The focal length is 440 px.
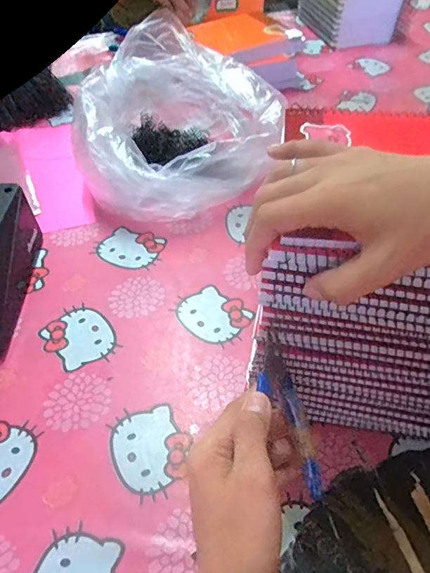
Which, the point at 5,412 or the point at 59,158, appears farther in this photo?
the point at 59,158

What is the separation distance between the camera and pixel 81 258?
0.590 m

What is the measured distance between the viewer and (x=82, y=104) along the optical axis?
0.604m

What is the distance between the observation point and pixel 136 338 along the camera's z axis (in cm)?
50.8

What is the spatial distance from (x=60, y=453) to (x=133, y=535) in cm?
10.7

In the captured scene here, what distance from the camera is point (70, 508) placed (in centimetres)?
39.2

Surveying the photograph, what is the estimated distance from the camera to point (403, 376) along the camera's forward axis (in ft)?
1.157

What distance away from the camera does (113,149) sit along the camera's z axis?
57.0 centimetres

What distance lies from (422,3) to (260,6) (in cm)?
47.9

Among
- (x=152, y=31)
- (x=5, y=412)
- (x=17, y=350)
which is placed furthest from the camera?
(x=152, y=31)

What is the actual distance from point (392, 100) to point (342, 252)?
73.1cm

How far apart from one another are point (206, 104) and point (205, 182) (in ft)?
0.579

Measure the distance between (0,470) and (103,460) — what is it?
3.84 inches

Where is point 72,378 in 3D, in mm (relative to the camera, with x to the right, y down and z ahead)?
(-155, 101, 475)

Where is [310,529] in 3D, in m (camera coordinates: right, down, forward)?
(0.082, 0.211, 0.378)

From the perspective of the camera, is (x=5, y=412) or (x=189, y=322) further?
(x=189, y=322)

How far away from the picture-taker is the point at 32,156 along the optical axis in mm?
744

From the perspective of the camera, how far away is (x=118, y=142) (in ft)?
1.880

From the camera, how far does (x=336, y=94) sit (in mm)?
853

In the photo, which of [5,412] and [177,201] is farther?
[177,201]

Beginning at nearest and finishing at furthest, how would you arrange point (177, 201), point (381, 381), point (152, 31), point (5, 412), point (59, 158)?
point (381, 381)
point (5, 412)
point (177, 201)
point (152, 31)
point (59, 158)

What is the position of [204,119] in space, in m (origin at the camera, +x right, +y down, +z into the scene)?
(-0.016, -0.266, 0.693)

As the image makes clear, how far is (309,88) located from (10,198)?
630 millimetres
